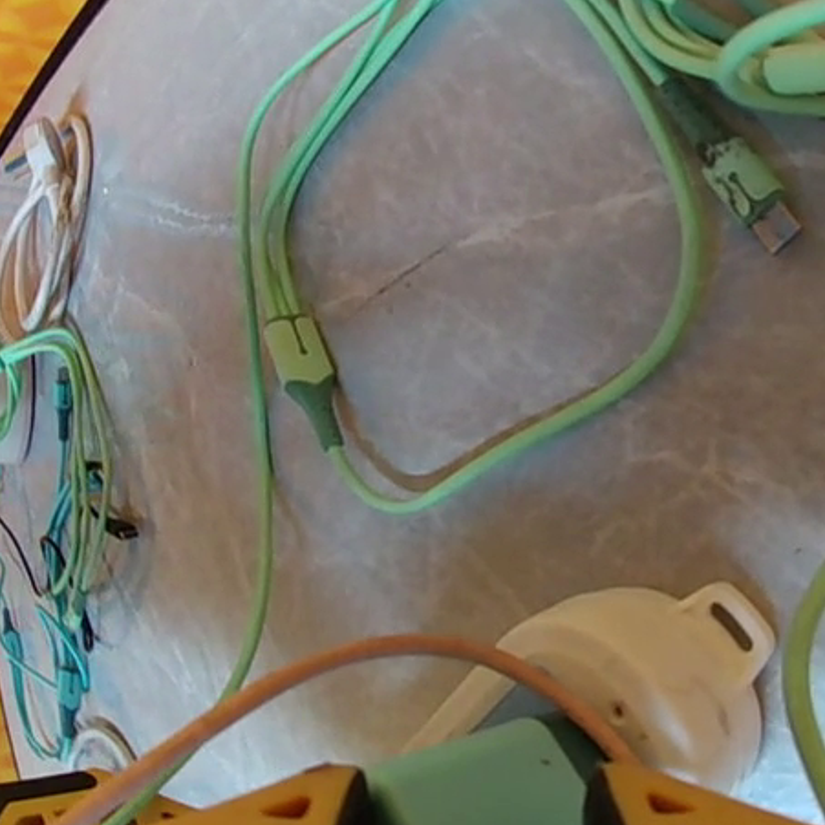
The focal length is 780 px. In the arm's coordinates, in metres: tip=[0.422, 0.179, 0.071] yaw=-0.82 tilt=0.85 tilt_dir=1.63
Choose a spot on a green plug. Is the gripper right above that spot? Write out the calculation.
Green plug: pixel (489, 796)
Spot straight below the gripper: (638, 692)
Gap right in the image ≈ -0.003 m
Gap up in the image ≈ -0.006 m
Image right, in the arm's axes = (cos(yaw), sin(yaw)) = (cos(-0.82), sin(-0.82)) = (0.682, -0.731)
Image up, in the arm's axes = (-sin(yaw), cos(yaw)) = (0.731, 0.682)
Move = gap right × image right + gap up × image up = -0.003 × (0.682, -0.731) + (-0.006) × (0.731, 0.682) = (-0.006, -0.002) m
New position = tip + move = (0.422, 0.179) + (-0.006, -0.002) = (0.416, 0.177) m
Distance to move = √((-0.006)² + (-0.002)²) = 0.006 m
Lined up (within 0.02 m)? 0.006 < 0.02, so yes
